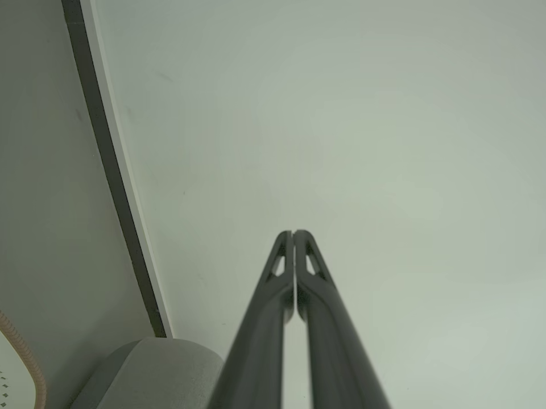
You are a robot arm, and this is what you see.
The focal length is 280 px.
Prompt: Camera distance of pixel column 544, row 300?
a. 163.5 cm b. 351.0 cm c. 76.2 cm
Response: c

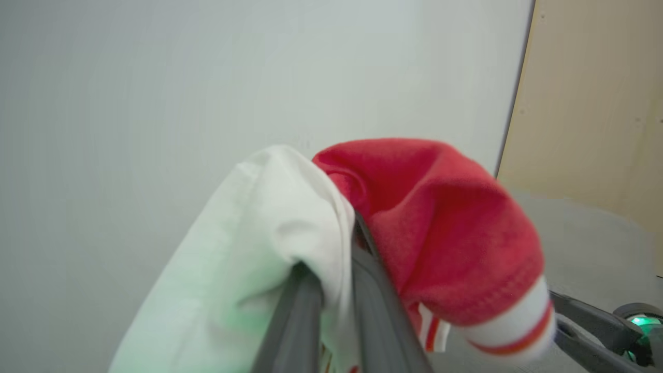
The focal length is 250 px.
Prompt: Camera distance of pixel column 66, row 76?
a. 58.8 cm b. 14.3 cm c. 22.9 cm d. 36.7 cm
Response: d

